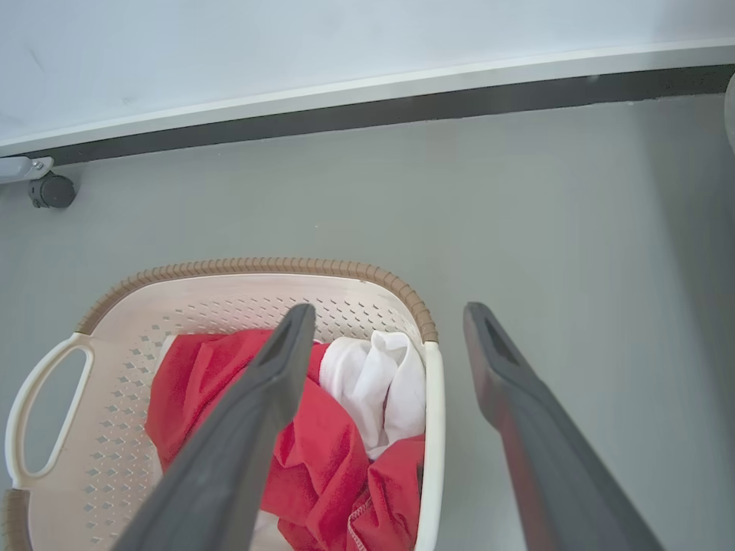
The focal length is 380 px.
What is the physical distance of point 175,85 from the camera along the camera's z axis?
551mm

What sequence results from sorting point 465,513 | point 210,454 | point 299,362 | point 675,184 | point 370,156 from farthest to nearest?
point 370,156
point 675,184
point 465,513
point 299,362
point 210,454

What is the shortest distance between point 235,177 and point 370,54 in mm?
254

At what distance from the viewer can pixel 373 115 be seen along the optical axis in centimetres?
52.7

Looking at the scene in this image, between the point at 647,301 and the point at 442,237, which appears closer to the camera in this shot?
the point at 647,301

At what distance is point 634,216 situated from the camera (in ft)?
1.211

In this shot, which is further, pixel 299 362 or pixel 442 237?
pixel 442 237

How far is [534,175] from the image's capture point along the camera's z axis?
1.401 ft

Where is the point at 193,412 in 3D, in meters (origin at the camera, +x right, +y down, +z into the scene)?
(-0.157, 0.125, 0.347)

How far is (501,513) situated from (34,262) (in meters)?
0.760

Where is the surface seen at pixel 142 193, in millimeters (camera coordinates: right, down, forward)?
(-348, -128, 626)

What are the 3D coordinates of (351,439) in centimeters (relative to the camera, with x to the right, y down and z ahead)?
(-1.2, 12.4, 27.9)

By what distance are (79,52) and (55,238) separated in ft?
0.950

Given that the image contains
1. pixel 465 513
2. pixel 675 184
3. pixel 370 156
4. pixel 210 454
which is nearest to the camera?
pixel 210 454

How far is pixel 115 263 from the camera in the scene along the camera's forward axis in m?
0.574

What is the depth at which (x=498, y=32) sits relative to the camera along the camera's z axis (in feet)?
1.359

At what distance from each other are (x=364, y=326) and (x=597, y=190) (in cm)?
29.5

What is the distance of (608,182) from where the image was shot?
1.293ft

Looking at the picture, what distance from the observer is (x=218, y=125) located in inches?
23.21

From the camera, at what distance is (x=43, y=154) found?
0.698 meters

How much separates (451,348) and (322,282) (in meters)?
0.156

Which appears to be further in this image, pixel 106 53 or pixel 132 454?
pixel 106 53

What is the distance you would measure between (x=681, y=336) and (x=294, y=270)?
0.342 meters
